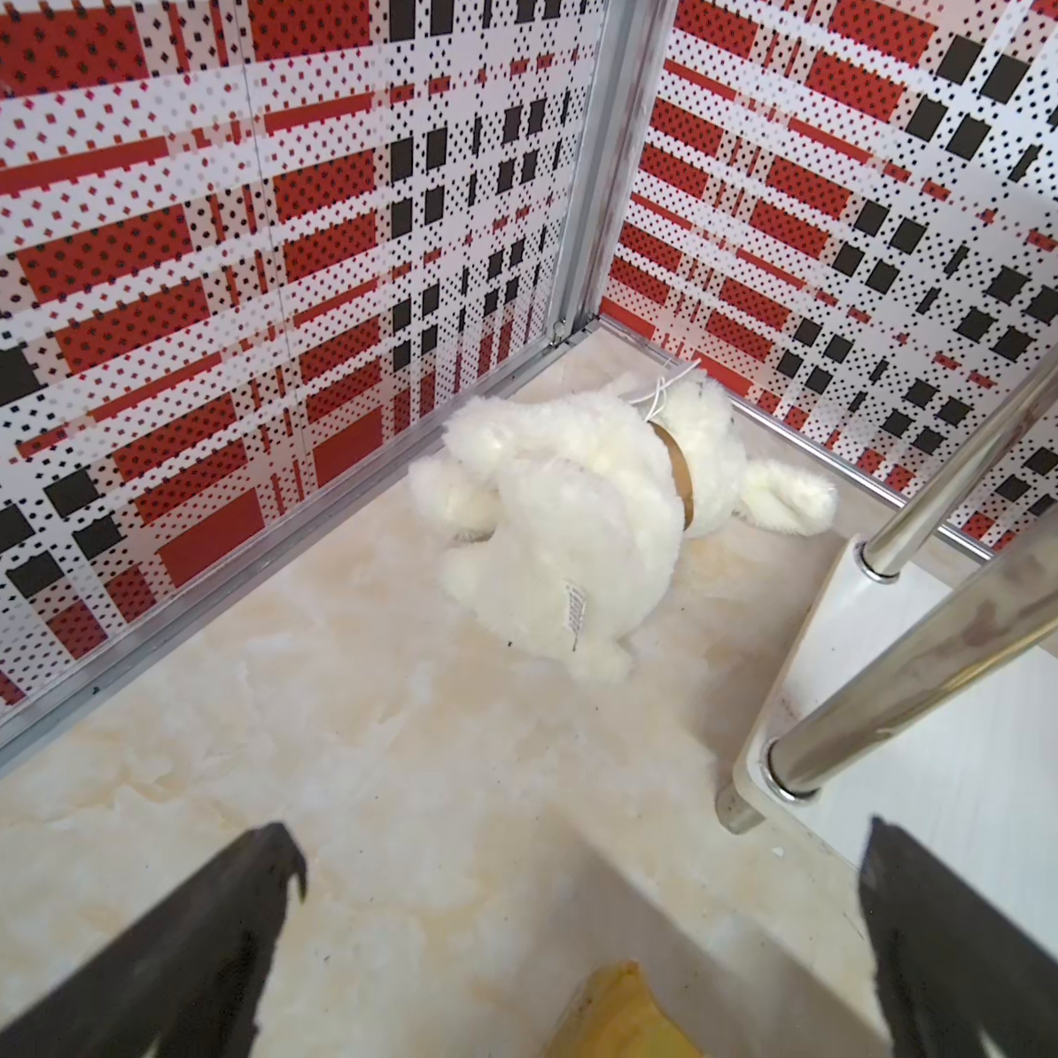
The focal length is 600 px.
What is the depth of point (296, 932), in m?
0.265
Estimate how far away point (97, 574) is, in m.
0.334
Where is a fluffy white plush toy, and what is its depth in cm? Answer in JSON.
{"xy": [573, 487], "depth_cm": 29.9}
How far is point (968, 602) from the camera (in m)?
0.195
